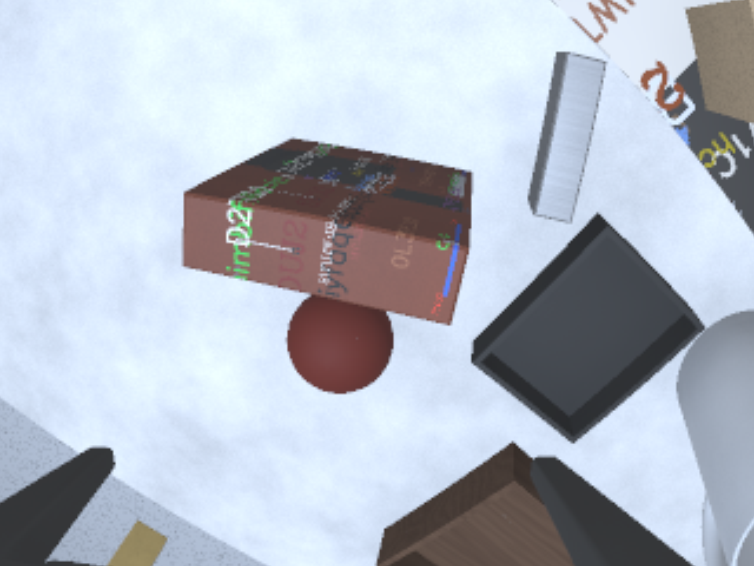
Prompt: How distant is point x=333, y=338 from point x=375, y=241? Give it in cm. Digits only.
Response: 8.0

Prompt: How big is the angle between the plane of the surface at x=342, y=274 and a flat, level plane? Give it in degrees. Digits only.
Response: 0

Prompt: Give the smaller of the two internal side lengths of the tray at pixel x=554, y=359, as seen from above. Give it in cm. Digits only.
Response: 5.6

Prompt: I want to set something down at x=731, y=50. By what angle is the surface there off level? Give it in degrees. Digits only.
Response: 90

